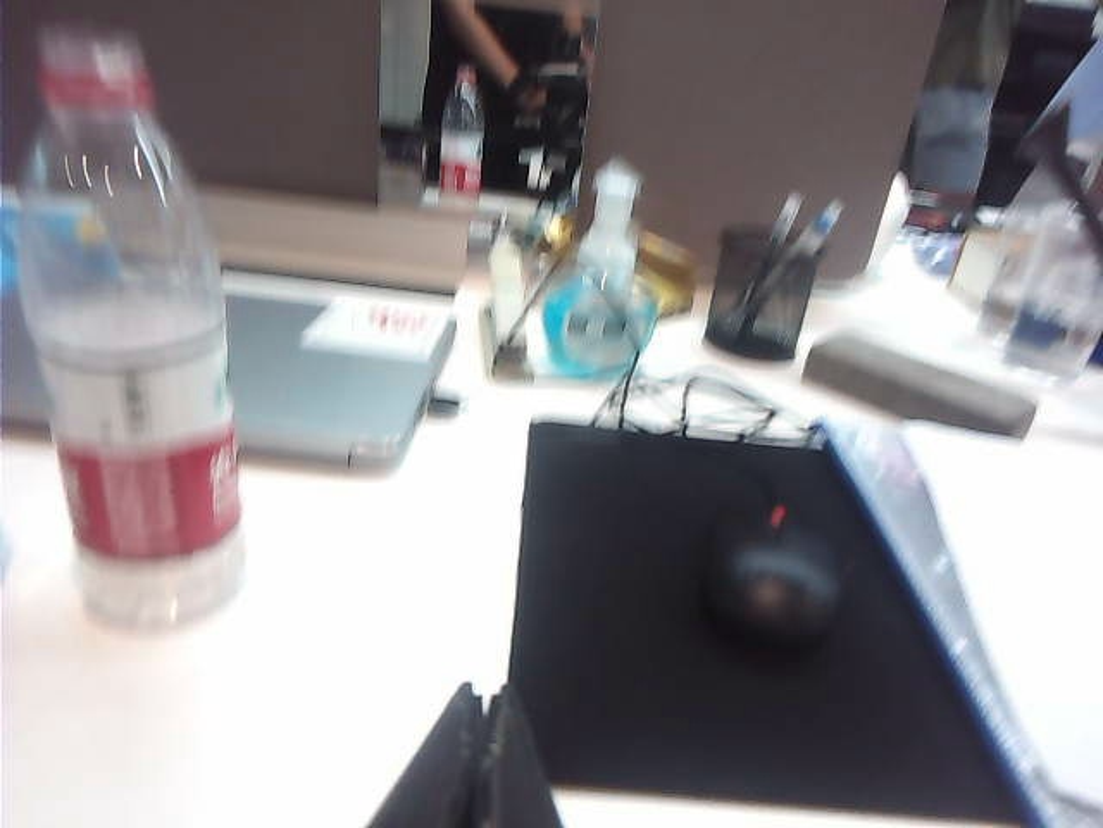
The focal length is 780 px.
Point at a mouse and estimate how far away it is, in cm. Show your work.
Position in the image: (771, 578)
Endpoints: (707, 569), (839, 581)
Size in pixels = sqrt((839 - 707)**2 + (581 - 569)**2) = 133 px
True size ~ 5.9 cm
Distance = focal length * true size / size in pixels = 780 * 5.9 / 133 = 34.6 cm
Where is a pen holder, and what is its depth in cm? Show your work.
Position in the image: (755, 311)
Endpoints: (715, 282), (807, 305)
Size in pixels = sqrt((807 - 715)**2 + (305 - 282)**2) = 95 px
True size ~ 8.0 cm
Distance = focal length * true size / size in pixels = 780 * 8.0 / 95 = 65.7 cm
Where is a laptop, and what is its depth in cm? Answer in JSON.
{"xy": [335, 363], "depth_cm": 52.5}
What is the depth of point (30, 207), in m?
0.24
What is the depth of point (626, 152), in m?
0.78
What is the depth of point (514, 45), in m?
0.73
